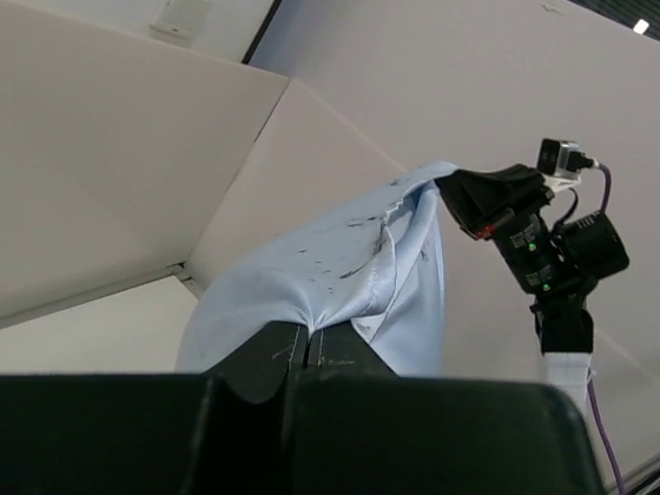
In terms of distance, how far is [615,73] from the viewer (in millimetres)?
725

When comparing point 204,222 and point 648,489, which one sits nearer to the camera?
point 648,489

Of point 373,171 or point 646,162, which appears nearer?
point 646,162

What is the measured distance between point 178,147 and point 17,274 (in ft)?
1.127

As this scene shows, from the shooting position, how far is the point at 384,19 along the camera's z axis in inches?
34.25

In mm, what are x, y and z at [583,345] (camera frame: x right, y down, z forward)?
(298, 115, 533)

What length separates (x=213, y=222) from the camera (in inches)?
46.11

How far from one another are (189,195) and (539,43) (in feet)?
2.430

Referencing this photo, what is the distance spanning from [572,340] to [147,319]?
82.2 centimetres

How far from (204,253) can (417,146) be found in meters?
0.626

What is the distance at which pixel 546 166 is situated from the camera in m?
0.520

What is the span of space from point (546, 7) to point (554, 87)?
0.130 meters

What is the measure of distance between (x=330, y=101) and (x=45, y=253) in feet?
1.999

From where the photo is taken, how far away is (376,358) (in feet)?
0.277

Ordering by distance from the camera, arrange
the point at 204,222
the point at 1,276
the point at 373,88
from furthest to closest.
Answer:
the point at 204,222, the point at 373,88, the point at 1,276

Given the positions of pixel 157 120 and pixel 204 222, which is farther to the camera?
pixel 204 222

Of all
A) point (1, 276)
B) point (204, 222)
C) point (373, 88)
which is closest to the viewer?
point (1, 276)

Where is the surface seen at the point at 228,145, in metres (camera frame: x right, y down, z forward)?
(-0.219, -0.221, 0.988)

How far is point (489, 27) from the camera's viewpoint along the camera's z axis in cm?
79.1

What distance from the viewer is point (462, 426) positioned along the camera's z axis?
0.101 feet

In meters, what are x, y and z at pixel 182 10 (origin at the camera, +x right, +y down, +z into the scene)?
(-0.223, -0.359, 0.683)

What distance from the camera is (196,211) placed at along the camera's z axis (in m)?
1.081

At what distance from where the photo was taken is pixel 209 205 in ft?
3.638
